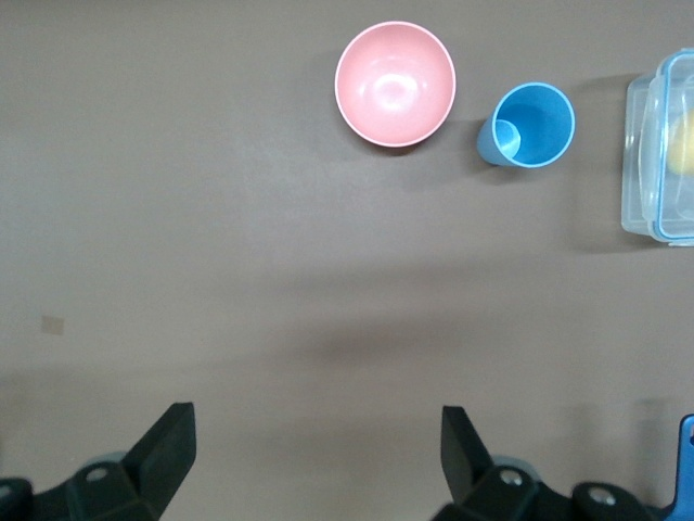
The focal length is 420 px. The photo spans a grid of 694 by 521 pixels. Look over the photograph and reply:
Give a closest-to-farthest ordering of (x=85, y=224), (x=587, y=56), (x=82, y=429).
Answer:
1. (x=587, y=56)
2. (x=85, y=224)
3. (x=82, y=429)

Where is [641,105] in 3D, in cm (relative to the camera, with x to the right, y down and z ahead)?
(35.2, -18.9, 50.2)

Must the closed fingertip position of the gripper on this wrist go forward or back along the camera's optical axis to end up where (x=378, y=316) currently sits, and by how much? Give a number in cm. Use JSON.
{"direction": "forward", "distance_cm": 39.1}

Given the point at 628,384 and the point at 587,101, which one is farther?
the point at 628,384

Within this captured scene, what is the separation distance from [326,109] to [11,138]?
408 millimetres

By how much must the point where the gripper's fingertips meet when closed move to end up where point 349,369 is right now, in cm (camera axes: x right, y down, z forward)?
(1.1, 8.4, 40.0)

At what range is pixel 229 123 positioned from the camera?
1.732 feet

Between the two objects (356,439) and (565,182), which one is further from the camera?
(356,439)

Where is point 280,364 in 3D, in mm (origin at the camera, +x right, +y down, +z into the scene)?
(-93, 137, 565)

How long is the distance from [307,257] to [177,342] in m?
0.211

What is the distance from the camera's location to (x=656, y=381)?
1.837 feet

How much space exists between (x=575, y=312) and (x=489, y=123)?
282mm

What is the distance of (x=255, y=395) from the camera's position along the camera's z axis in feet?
1.873

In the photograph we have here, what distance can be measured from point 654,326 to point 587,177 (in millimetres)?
219

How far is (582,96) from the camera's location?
0.517 m

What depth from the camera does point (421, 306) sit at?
0.552 meters

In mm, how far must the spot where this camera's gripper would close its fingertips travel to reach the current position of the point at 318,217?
395

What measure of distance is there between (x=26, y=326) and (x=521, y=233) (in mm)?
671

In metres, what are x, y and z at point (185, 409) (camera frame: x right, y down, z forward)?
(-0.057, 0.051, 0.144)

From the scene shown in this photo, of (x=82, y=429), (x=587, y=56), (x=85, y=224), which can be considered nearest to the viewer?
(x=587, y=56)

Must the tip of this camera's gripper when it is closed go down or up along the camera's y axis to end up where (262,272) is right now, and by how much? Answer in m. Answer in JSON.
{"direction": "up", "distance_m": 0.046}

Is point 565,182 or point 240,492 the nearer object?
point 565,182

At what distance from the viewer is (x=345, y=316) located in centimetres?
55.5

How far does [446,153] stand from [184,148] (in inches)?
13.06

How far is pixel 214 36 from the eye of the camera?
1.691 feet

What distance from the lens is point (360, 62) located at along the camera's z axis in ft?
1.598

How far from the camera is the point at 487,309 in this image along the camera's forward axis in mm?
551
